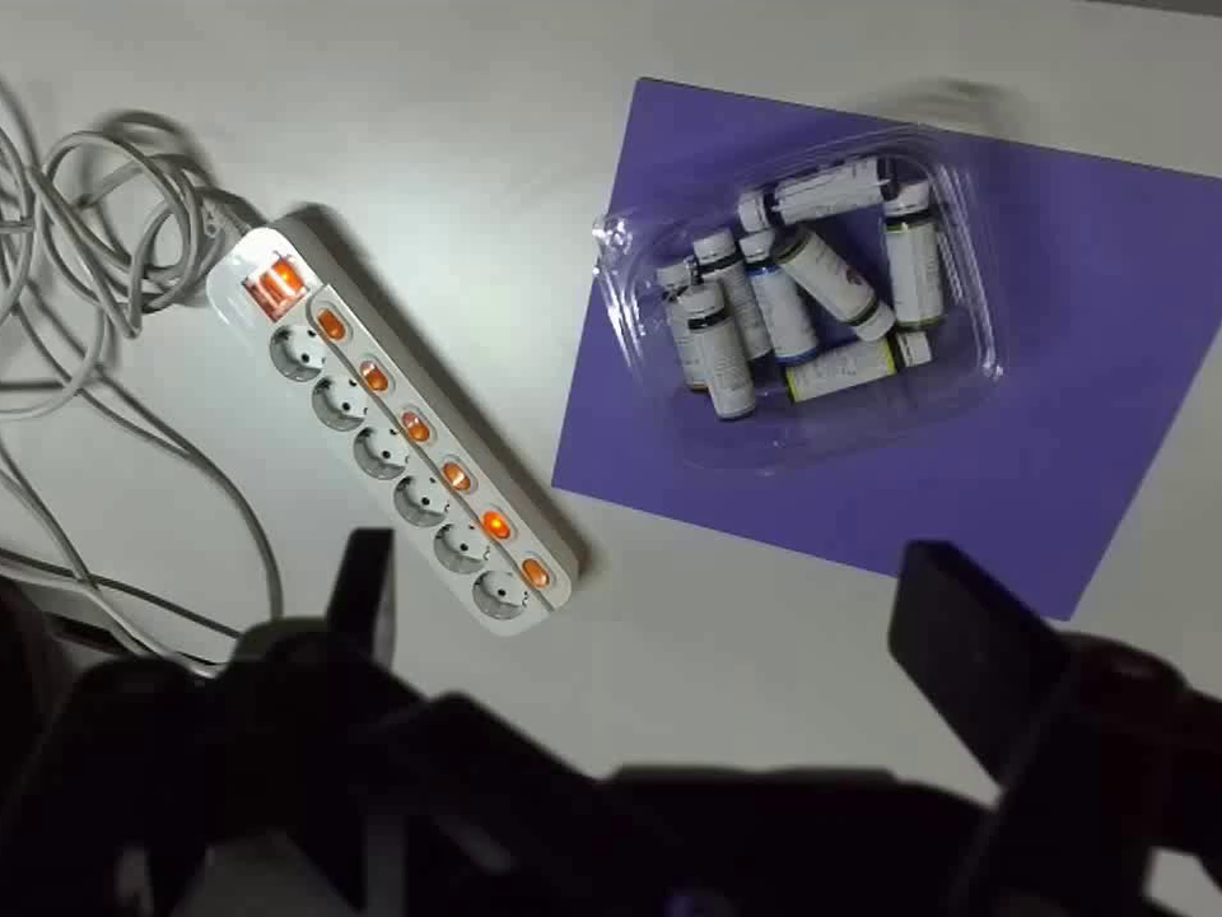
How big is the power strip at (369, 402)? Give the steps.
True size ≈ 31.4 cm
Opposite edges: (238, 244), (547, 617)
Apparent size = √((547 − 238)² + (617 − 244)²) = 484 px
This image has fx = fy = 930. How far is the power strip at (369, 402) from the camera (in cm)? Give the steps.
Depth = focal length × true size ÷ apparent size = 930 × 31.4 ÷ 484 = 60.3 cm
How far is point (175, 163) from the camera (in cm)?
61.1
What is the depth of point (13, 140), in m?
0.636
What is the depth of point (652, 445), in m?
0.602
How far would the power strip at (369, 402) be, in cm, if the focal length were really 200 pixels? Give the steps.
Depth = focal length × true size ÷ apparent size = 200 × 31.4 ÷ 484 = 13.0 cm
